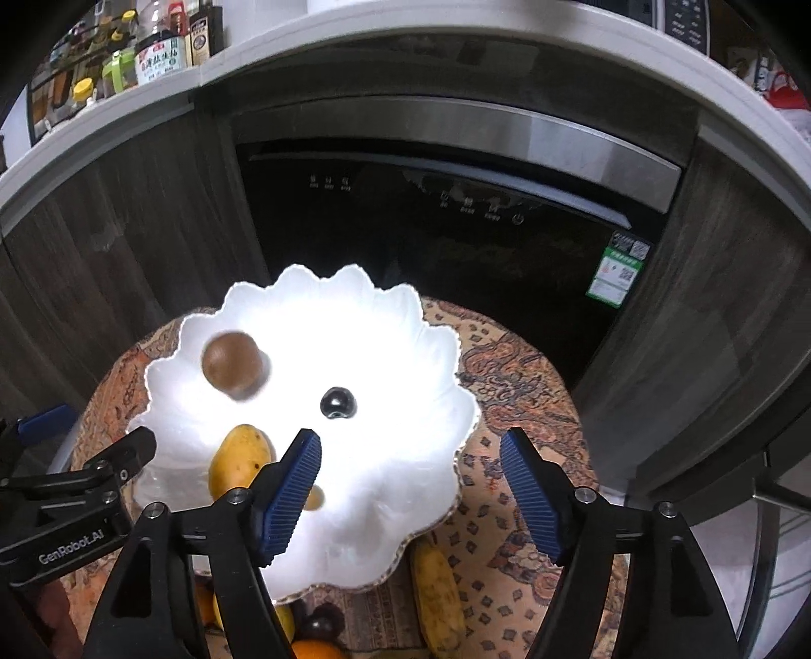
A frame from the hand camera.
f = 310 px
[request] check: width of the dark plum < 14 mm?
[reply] nope
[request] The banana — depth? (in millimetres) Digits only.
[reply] 156
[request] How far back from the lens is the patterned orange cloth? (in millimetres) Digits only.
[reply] 295
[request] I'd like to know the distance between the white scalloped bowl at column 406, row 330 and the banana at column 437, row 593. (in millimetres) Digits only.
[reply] 209
